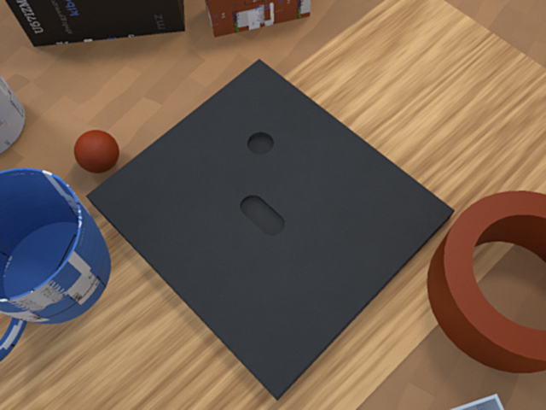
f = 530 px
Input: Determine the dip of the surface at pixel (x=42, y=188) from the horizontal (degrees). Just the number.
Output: 88
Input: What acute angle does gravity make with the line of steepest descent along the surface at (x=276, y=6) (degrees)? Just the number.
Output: 0
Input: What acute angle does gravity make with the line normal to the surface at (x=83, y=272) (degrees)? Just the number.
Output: 88
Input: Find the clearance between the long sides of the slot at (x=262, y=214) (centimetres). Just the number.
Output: 1.8
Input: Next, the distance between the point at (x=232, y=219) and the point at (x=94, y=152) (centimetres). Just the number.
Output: 11.8
